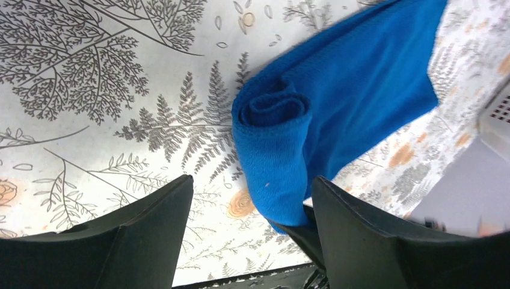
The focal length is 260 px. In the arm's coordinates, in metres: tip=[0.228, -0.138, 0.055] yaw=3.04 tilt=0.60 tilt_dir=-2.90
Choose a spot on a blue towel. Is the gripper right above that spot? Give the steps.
Blue towel: at (344, 90)
Where the gripper would land: (213, 136)
Gap right in the picture: about 0.115 m
Gap up in the picture: about 0.011 m
Picture right, in the arm's axes = (cos(yaw), sin(yaw)) = (cos(3.04), sin(3.04)) = (-0.995, 0.101)
Picture up, in the arm's axes = (-sin(yaw), cos(yaw)) = (-0.101, -0.995)
Move = gap right * picture right + gap up * picture up = 0.115 * (-0.995, 0.101) + 0.011 * (-0.101, -0.995) = (-0.116, 0.001) m
Goal = tip + move = (0.228, -0.138) + (-0.116, 0.001) = (0.112, -0.137) m
Length of the move = sqrt((-0.116)^2 + 0.001^2) = 0.116 m
Lined up (within 0.02 m)? 0.116 >= 0.02, so no
